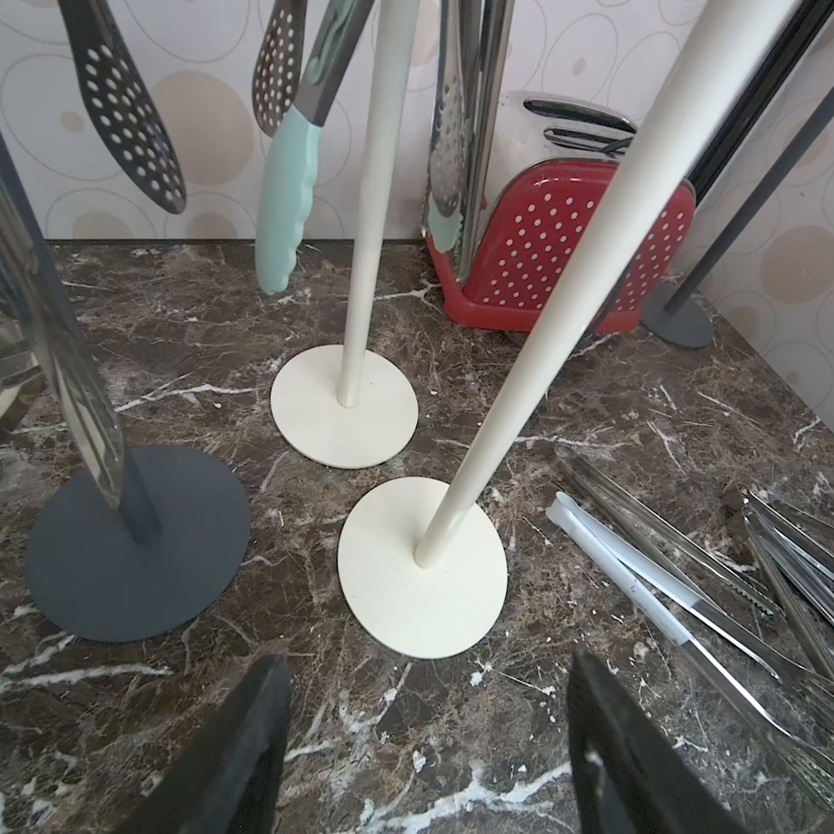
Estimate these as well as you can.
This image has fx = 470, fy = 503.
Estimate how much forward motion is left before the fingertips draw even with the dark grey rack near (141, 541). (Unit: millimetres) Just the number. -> 190
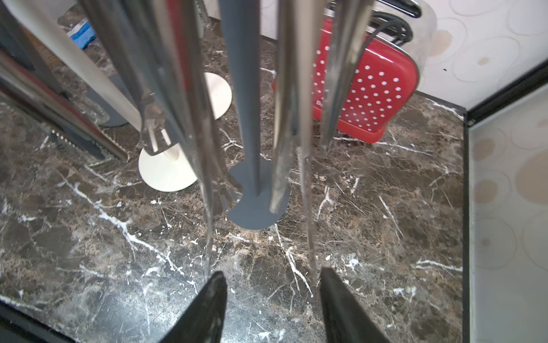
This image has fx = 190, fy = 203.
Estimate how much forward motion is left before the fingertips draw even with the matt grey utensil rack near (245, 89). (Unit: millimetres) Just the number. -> 64
